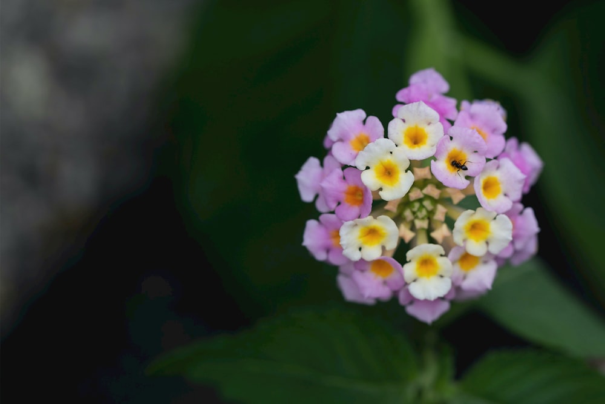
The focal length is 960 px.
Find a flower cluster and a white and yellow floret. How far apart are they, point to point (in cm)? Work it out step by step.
Flower cluster: pixel (420, 199), depth ≈ 12.4 cm
White and yellow floret: pixel (385, 169), depth ≈ 11.8 cm
Offset across the image ≈ 0.6 cm
Depth offset = 12.4 - 11.8 = 0.6 cm
Distance = sqrt(offset across the image^2 + depth offset^2) = sqrt(0.6^2 + 0.6^2) = 0.8 cm
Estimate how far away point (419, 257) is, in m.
0.119
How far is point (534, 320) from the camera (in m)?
0.151
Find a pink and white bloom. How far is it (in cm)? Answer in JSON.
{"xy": [458, 157], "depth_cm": 11.8}
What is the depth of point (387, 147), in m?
0.117
